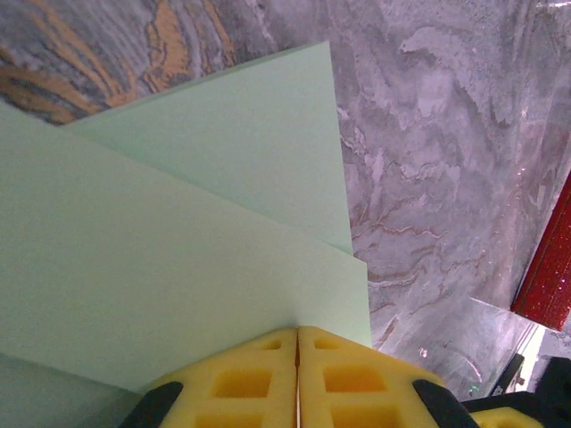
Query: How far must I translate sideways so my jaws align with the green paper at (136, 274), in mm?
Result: Left: 26 millimetres.
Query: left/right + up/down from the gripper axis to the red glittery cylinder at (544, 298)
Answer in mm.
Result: Right: 220 millimetres, down: 125 millimetres.
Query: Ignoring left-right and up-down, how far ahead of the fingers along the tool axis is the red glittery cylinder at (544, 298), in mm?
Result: Approximately 176 millimetres.
